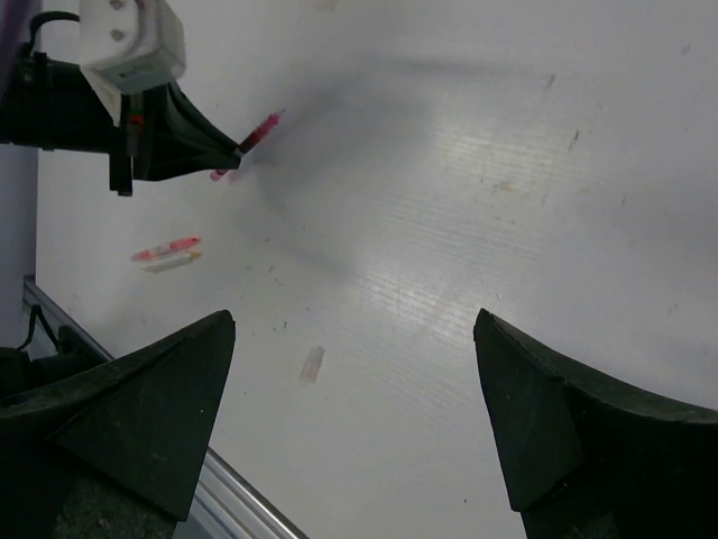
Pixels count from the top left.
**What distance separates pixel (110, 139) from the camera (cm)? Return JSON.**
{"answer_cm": 29.4}

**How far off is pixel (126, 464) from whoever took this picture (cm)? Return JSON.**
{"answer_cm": 8.5}

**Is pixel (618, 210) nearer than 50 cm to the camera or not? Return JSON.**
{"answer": true}

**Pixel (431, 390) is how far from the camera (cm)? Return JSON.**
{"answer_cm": 30.8}

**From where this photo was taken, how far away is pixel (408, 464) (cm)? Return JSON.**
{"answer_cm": 32.4}

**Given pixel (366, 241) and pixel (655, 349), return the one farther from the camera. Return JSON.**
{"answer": "pixel (366, 241)"}

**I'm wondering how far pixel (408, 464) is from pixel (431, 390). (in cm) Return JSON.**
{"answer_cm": 6.3}

